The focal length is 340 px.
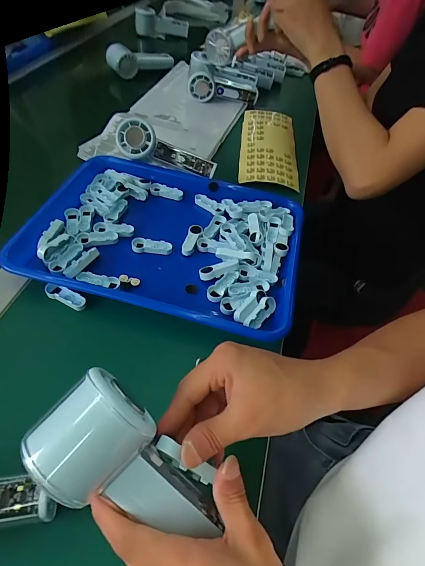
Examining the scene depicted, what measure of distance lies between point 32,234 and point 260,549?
14.56 inches

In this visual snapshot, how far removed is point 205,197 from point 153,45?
0.646m

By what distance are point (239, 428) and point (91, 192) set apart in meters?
0.376

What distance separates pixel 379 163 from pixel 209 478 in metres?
0.408

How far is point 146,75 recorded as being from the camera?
0.741m

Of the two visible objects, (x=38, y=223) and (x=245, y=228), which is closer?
(x=38, y=223)

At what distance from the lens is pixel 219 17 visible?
935 millimetres

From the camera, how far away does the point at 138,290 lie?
39.2 centimetres

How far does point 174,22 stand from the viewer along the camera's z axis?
0.823 metres

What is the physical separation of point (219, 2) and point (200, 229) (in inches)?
31.02

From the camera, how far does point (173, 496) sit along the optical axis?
0.212 meters

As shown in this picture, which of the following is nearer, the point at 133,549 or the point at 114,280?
the point at 133,549

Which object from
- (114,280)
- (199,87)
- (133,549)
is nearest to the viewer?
(133,549)

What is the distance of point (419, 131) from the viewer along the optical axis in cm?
40.1

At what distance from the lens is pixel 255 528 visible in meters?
0.206

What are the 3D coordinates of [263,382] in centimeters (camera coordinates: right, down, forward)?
(3.3, 6.6, 22.1)

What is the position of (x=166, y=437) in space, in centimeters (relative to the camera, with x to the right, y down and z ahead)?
(-3.0, 10.1, 21.9)

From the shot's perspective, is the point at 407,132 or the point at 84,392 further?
the point at 407,132

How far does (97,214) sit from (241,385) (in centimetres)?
33.0

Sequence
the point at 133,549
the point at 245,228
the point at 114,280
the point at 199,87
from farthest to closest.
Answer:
the point at 199,87
the point at 245,228
the point at 114,280
the point at 133,549

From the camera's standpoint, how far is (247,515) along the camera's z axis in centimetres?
20.9

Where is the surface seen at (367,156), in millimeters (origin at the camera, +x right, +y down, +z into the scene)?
(196, -160, 427)

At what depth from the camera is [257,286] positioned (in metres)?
0.411
